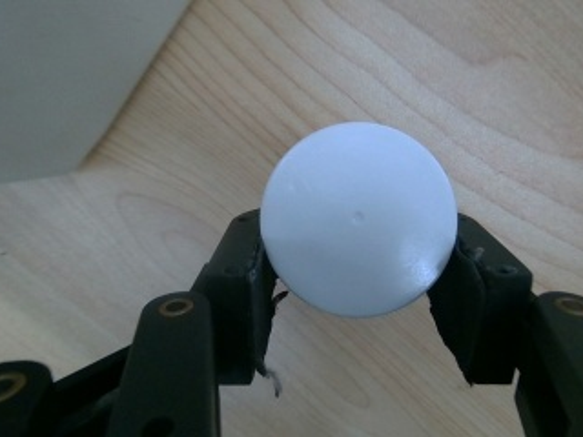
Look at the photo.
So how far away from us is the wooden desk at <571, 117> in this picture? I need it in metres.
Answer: 0.126 m.
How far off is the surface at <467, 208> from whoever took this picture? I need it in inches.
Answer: 5.3 in.
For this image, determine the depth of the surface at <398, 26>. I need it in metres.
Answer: 0.127 m.
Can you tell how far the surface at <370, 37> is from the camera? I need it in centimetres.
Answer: 12.8 cm.
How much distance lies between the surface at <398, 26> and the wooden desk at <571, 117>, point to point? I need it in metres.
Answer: 0.066 m.
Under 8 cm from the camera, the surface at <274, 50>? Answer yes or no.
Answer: No.
